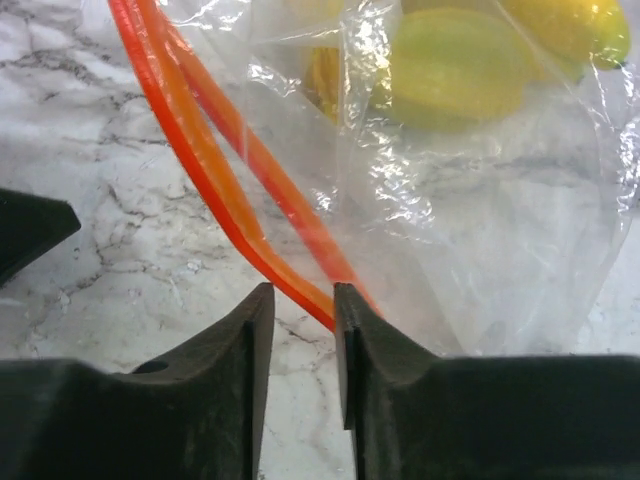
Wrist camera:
[request] What's the distance between the point at 67,332 and the point at 526,342? Report lengths in millimetres.
[reply] 250 millimeters
[request] If you measured straight from the point at 470,37 to the point at 409,74 with a ruler, what would you get? Report lengths in millimetres.
[reply] 43 millimeters
[request] Give me the range from the camera to the point at 93,360. Report lengths in millimetres.
[reply] 198 millimeters
[request] Quick one: depth of the point at 409,74? Report lengths in millimetres.
[reply] 225 millimeters
